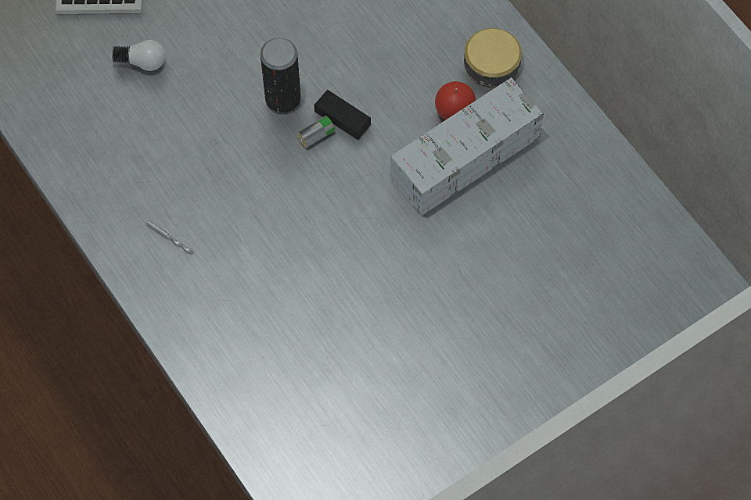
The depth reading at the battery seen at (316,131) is two hundred seventy-five centimetres.
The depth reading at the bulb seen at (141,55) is two hundred seventy-nine centimetres.
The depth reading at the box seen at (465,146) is two hundred sixty-eight centimetres.
